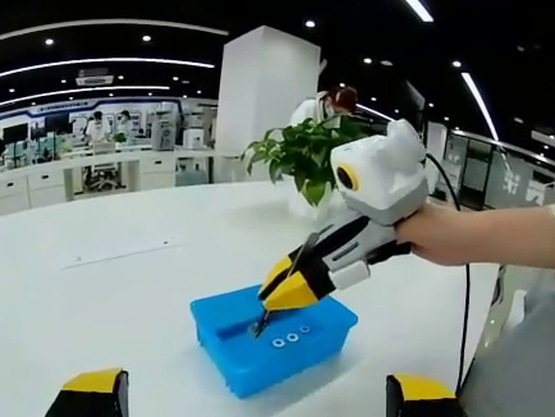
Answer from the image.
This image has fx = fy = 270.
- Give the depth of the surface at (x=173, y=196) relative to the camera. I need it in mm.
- approx. 952 millimetres
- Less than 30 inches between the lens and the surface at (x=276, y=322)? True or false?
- true
